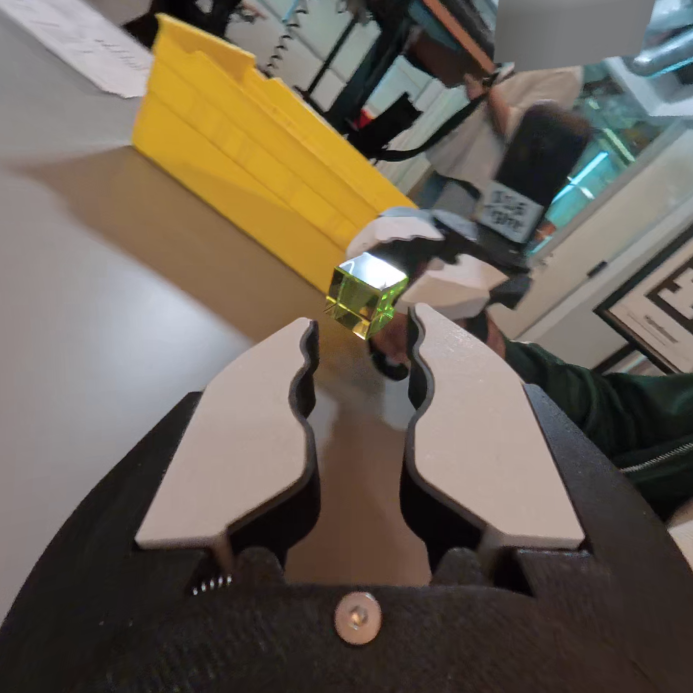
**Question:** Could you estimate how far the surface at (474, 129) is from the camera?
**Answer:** ~173.1 centimetres

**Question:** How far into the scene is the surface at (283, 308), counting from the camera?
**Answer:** ~33.3 centimetres

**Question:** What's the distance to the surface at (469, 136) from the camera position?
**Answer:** ~174.4 centimetres

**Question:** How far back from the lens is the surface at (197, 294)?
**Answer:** ~27.1 centimetres

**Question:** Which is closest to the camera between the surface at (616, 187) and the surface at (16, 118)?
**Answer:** the surface at (16, 118)

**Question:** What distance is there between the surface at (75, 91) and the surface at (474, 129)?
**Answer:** ~175.7 centimetres

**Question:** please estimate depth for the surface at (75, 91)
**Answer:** ~35.6 centimetres

